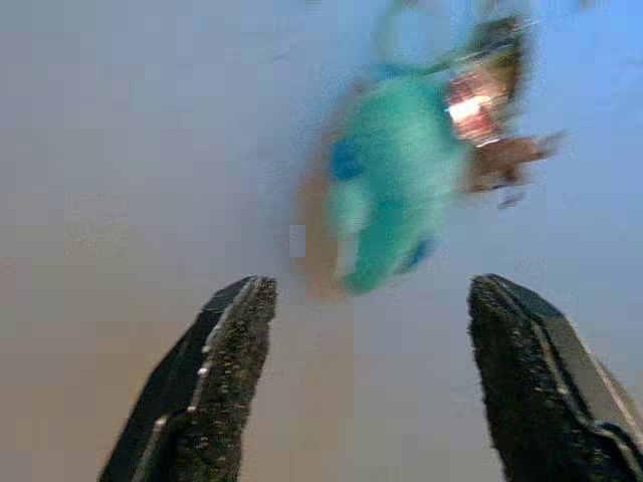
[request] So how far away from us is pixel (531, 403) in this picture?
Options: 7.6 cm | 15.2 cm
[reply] 7.6 cm
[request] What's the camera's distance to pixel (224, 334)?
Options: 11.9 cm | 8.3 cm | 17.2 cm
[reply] 8.3 cm
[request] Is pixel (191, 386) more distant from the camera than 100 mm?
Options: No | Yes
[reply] No
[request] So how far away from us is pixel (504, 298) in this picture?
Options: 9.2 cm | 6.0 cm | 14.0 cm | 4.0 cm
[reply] 9.2 cm
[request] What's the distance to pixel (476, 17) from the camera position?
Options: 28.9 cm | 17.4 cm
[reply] 17.4 cm
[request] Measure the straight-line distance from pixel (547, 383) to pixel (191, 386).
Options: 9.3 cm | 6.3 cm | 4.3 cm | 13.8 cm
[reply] 6.3 cm
